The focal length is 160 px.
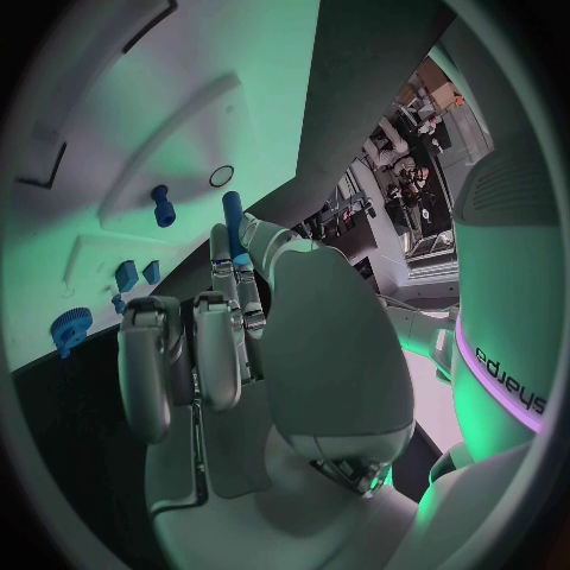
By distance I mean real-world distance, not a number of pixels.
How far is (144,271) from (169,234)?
5.4 centimetres

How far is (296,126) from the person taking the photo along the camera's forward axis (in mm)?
116

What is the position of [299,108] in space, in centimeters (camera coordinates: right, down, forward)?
(1.5, -11.2, 9.8)

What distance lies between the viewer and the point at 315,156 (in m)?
0.200

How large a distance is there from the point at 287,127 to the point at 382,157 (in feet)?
9.058

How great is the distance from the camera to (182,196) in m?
0.104

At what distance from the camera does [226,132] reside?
8.0cm

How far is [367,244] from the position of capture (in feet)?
4.366

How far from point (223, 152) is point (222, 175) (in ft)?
0.076

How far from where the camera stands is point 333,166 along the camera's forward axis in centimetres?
26.8

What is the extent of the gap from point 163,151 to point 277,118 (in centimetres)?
8.2

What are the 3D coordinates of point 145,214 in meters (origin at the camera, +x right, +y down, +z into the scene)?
(-0.098, -0.041, 0.088)

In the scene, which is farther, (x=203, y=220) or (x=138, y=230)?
(x=203, y=220)

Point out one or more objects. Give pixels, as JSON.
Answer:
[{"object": "short blue peg", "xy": [233, 222]}, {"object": "board", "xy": [119, 132]}, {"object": "blue gear", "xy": [71, 330]}]

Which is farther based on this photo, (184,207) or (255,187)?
(255,187)

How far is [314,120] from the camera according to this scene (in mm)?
129

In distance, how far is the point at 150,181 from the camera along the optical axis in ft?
0.230
